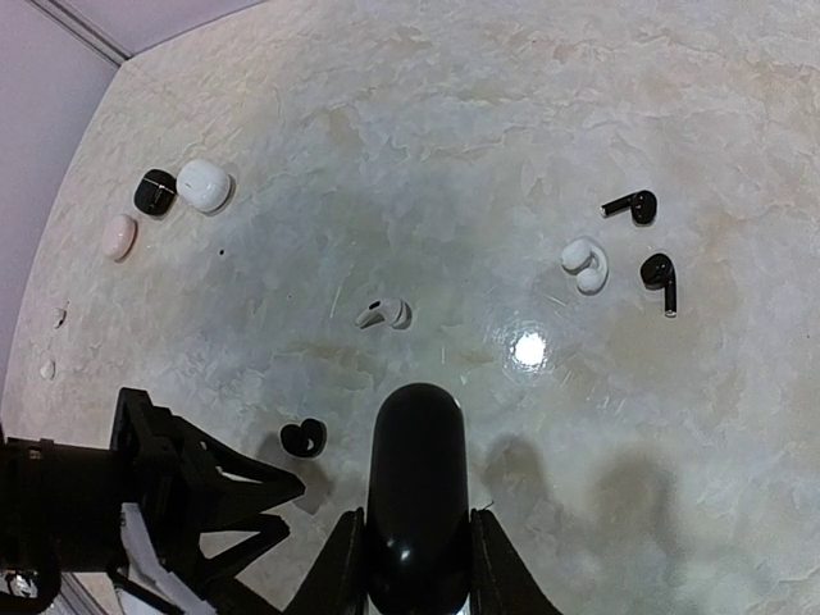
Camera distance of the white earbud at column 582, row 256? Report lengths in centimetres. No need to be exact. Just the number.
21

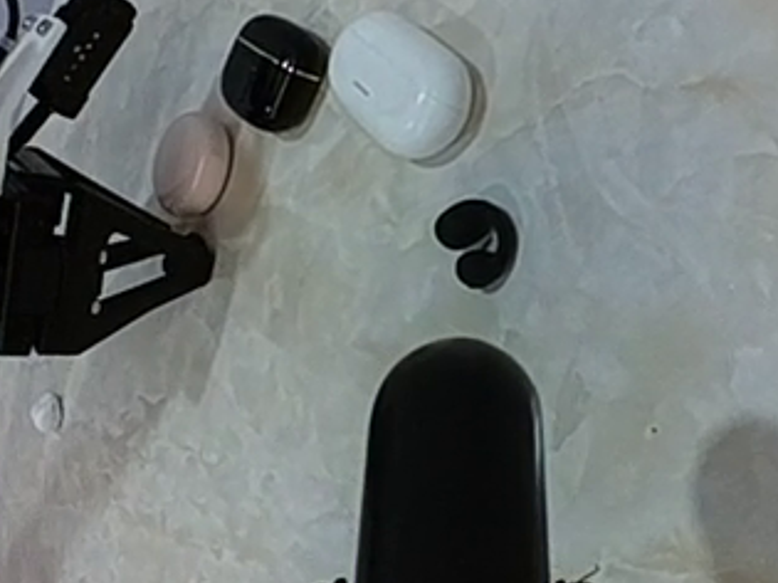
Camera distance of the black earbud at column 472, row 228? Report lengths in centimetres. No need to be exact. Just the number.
26

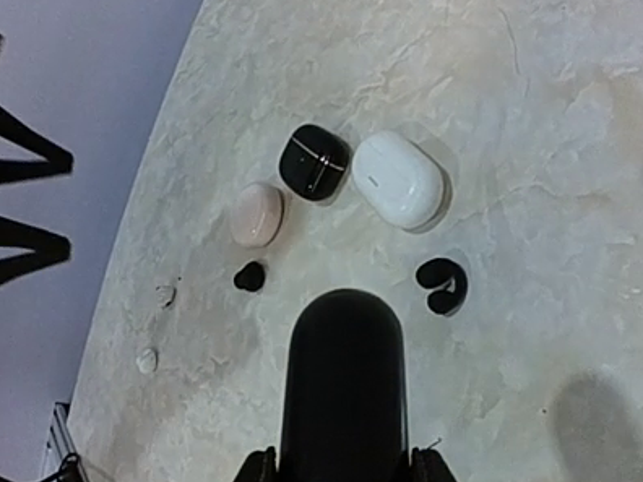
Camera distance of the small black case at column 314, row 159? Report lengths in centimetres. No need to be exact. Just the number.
35

